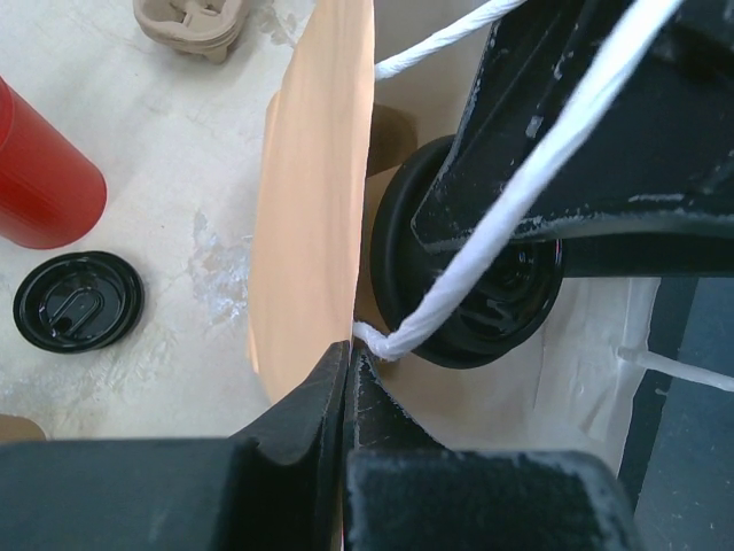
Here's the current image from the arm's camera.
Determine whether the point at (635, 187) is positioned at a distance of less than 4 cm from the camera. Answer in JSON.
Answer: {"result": false}
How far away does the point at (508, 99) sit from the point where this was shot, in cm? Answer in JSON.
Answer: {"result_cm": 11.0}
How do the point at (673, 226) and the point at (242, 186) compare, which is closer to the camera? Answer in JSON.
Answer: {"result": "point at (673, 226)"}
